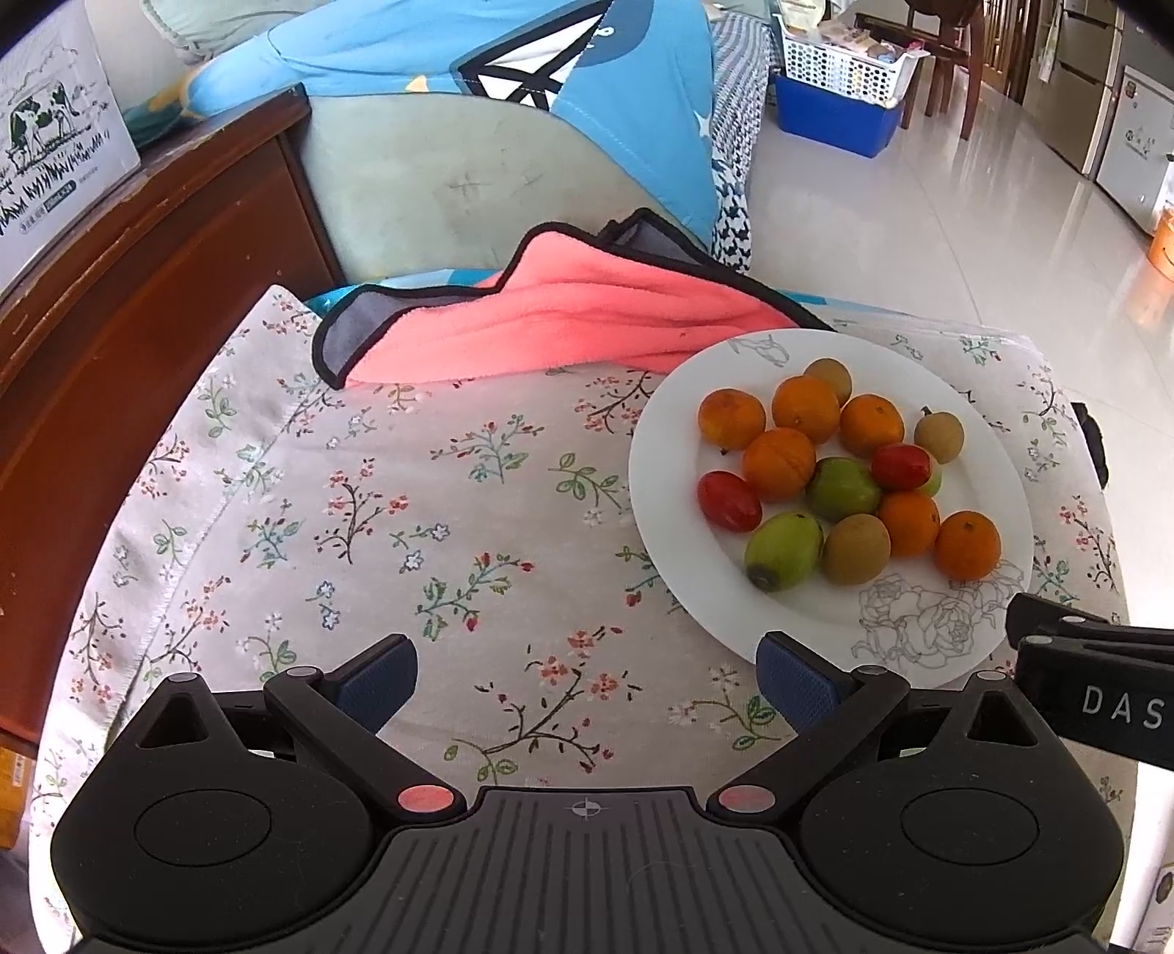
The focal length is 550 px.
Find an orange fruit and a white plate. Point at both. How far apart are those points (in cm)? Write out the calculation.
Orange fruit: at (780, 459), depth ≈ 21.9 cm
White plate: at (919, 624), depth ≈ 19.3 cm
Gap across the image ≈ 8.8 cm
Depth gap = 21.9 - 19.3 = 2.6 cm
Distance = √(gap across the image² + depth gap²) = √(8.8² + 2.6²) = 9.2 cm
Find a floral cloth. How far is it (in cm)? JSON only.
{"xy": [295, 521], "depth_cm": 26.0}
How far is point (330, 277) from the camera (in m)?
0.409
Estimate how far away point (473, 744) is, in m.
0.193
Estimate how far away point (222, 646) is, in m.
0.221
